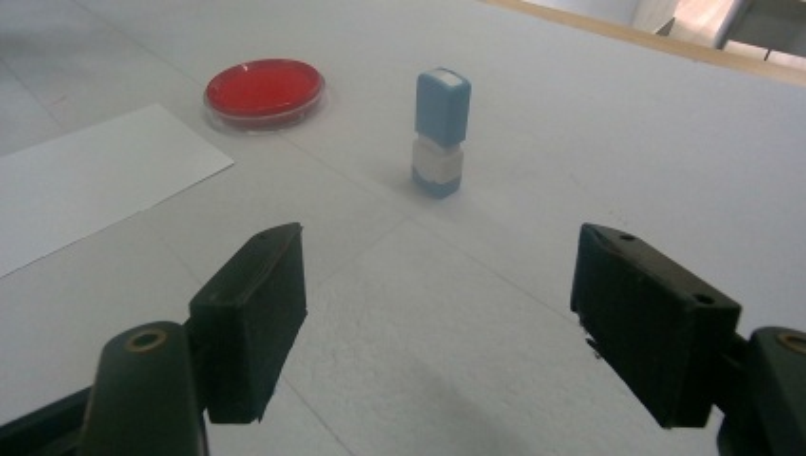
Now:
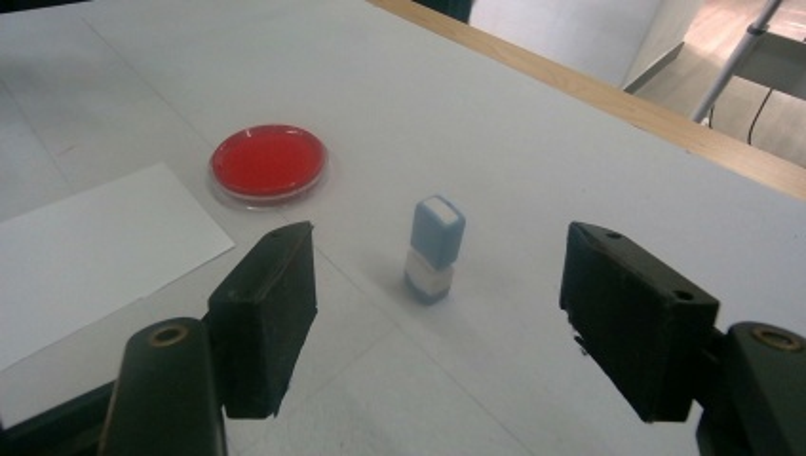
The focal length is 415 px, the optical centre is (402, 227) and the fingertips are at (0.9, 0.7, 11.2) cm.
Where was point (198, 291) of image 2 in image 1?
[200, 202]
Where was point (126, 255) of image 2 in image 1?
[122, 179]
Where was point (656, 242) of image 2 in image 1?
[671, 132]
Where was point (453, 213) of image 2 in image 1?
[457, 78]
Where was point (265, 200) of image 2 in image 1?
[262, 120]
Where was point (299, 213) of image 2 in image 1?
[298, 135]
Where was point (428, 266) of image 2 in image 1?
[436, 148]
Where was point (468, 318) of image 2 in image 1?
[483, 207]
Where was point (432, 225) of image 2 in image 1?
[435, 90]
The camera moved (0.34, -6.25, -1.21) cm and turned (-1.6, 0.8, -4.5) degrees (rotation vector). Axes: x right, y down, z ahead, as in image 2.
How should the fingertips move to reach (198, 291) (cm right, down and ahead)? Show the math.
Match in image 1: (200, 202)
Lens distortion: small
Without the rotation = (200, 202) rotated by (1.6, -0.8, 4.5) degrees = (195, 174)
Parallax in y = 174 − 291 = -117 px
Pixels from centre = 174 − 227 = -53 px
Depth = (focal length × move down − pixels from centre × move ahead) / parallax = (415 × (-6.25) − (-53) × (-1.21)) / (-117) = (-2593.75 − 64.13) / (-117) = -2657.88 / (-117) = 22.7 cm
Right of the camera = (x − centre x) × depth / focal length = (198 − 402) × 22.7 / 415 = -11.2 cm
Down from the camera = (y − centre y) × depth / focal length = (291 − 227) × 22.7 / 415 = 3.5 cm
From the fingertips = (right, down, depth) − fingertips = (-11.2, 3.5, 22.7) − (0.9, 0.7, 11.2) = (-12.1, 2.8, 11.5) cm
Between the fingers? no
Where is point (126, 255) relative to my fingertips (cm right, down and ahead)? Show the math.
Match in image 1: (122, 179)
Lens distortion: small
Without the rotation = (122, 179) rotated by (1.6, -0.8, 4.5) degrees = (117, 144)
Parallax in y = 144 − 255 = -111 px
Pixels from centre = 144 − 227 = -83 px
Depth = (focal length × move down − pixels from centre × move ahead) / parallax = (415 × (-6.25) − (-83) × (-1.21)) / (-111) = (-2593.75 − 100.43) / (-111) = -2694.18 / (-111) = 24.3 cm
Right of the camera ≈ -16.4 cm
Down from the camera ≈ 1.7 cm
From the fingertips = (right, down, depth) − fingertips = (-16.4, 1.7, 24.3) − (0.9, 0.7, 11.2) = (-17.3, 1.0, 13.1) cm
Between the fingers? no
